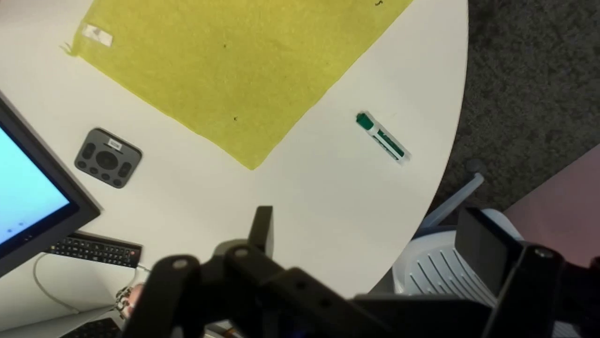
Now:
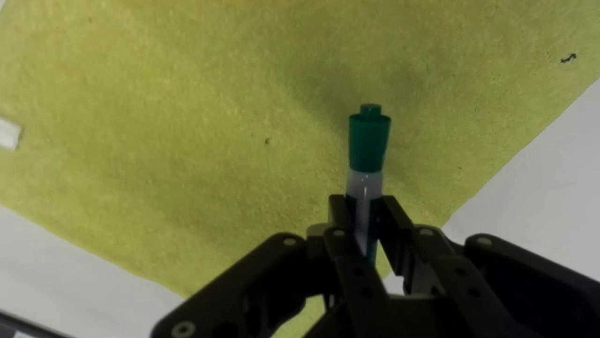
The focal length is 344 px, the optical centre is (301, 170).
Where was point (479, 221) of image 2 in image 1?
[348, 93]
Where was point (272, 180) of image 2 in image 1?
[233, 65]
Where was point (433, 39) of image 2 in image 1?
out of view
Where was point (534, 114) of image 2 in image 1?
[370, 30]
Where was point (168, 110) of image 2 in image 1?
[180, 26]
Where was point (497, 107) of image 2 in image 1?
[349, 26]
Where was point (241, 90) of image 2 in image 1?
[214, 17]
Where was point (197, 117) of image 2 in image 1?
[194, 30]
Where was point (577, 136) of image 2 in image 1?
[398, 43]
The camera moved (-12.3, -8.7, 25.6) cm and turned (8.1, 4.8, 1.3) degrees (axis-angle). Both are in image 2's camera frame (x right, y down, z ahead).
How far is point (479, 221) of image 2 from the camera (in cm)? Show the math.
Same point in image 1: (348, 93)
Lens distortion: small
Corrected for the turn = (348, 93) rotated by (-8.1, -4.8, -1.3) degrees = (317, 143)
Shift in x = 317 − 479 = -162 px
Pixels from centre = 317 − 301 = 16 px
Depth = (focal length × move right − pixels from centre × move ahead) ÷ shift = (344 × (-12.3) − 16 × 25.6) ÷ (-162) = (-4231.2 − 409.6) ÷ (-162) = -4640.8 ÷ (-162) = 28.6 cm
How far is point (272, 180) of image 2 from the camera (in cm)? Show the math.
Same point in image 1: (233, 65)
Lens distortion: small
Corrected for the turn = (233, 65) rotated by (-8.1, -4.8, -1.3) degrees = (203, 117)
Shift in x = 203 − 272 = -69 px
Pixels from centre = 203 − 301 = -98 px
Depth = (focal length × move right − pixels from centre × move ahead) ÷ shift = (344 × (-12.3) − (-98) × 25.6) ÷ (-69) = (-4231.2 − (-2508.8)) ÷ (-69) = -1722.4 ÷ (-69) = 25.0 cm
